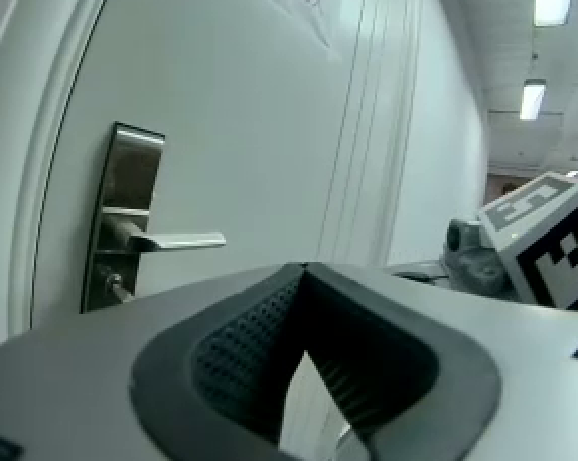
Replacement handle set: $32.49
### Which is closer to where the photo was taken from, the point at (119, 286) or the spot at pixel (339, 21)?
point at (119, 286)

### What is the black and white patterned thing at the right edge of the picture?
It is a box-like object with blocky black and white markers on its faces.

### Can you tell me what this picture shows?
A gripper with dark, textured fingers is in front of a pale door with a metal lever handle, with a marker-covered object to the right and ceiling lights above.

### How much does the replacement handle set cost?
$32.49

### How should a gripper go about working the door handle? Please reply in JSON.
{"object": "door handle", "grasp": "close the fingers around the lever or rest them on top of it", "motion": "press the free end down, then gently push or pull the door", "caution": "avoid forcing it, as the door may be locked"}

